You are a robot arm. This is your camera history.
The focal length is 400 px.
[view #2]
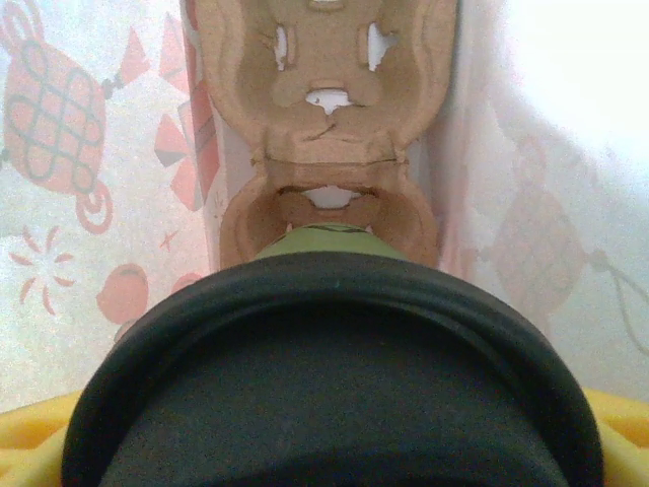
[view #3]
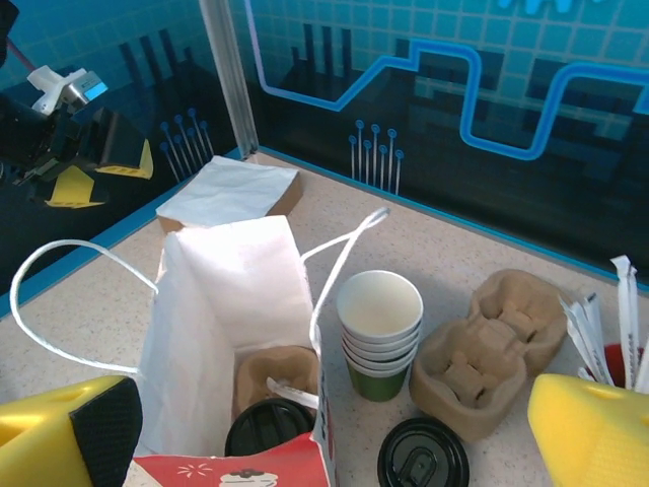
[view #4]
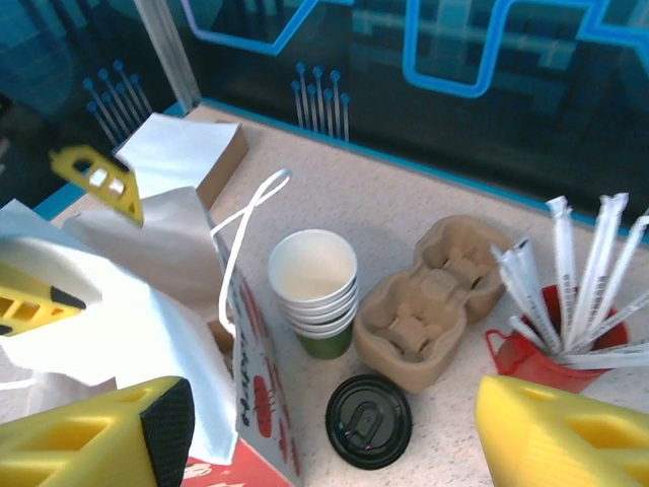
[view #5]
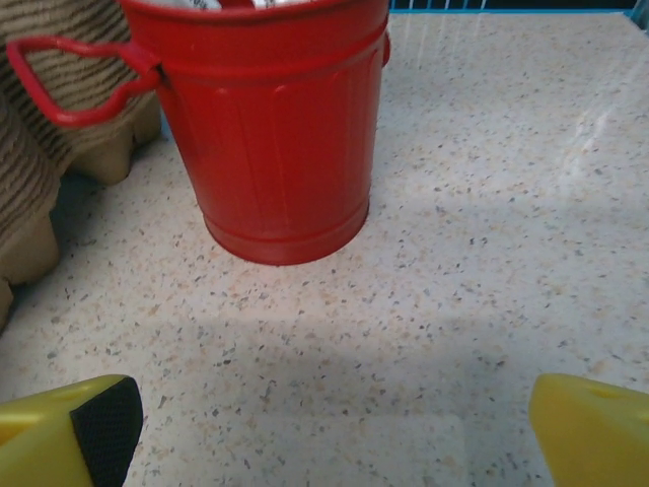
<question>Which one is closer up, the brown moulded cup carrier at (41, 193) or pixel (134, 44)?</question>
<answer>pixel (134, 44)</answer>
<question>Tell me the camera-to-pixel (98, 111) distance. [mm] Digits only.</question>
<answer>104</answer>
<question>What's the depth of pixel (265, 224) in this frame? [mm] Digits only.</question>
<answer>171</answer>
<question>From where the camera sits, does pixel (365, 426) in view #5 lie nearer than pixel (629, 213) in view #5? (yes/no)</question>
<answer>yes</answer>
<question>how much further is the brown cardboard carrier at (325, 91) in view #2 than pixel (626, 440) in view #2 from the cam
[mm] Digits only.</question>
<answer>152</answer>
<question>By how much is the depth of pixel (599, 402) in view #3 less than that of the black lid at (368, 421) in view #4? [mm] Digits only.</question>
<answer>342</answer>
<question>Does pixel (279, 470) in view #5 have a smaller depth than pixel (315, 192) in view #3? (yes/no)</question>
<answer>yes</answer>
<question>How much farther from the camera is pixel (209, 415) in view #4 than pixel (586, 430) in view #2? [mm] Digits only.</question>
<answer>152</answer>
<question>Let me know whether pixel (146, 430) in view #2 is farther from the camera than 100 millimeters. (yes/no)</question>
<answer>no</answer>
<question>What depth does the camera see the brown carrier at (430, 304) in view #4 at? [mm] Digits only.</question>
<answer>441</answer>
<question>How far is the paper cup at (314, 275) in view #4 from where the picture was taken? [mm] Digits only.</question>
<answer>406</answer>
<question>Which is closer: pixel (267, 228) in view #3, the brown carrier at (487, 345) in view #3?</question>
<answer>pixel (267, 228) in view #3</answer>
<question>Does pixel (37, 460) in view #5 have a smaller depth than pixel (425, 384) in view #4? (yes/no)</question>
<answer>yes</answer>
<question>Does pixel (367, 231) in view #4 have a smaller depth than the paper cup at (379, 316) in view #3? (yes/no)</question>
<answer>no</answer>
